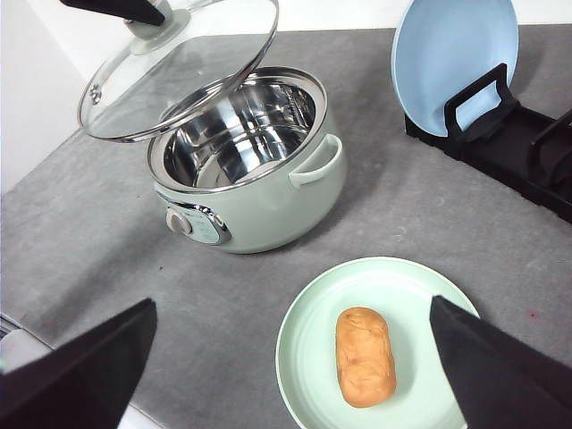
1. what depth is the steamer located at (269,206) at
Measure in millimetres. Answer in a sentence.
The range from the camera to the steamer located at (269,206) is 450 millimetres.
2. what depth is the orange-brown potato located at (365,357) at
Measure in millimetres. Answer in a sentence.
The range from the camera to the orange-brown potato located at (365,357) is 355 millimetres.
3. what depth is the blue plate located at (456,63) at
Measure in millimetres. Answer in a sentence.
The range from the camera to the blue plate located at (456,63) is 535 millimetres.
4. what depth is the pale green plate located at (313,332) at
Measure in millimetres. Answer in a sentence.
The range from the camera to the pale green plate located at (313,332) is 432 millimetres.
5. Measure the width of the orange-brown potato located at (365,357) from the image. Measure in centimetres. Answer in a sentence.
The real-world width of the orange-brown potato located at (365,357) is close to 4.9 centimetres.
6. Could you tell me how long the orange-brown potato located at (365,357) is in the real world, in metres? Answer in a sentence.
The physical length of the orange-brown potato located at (365,357) comes to roughly 0.088 metres.
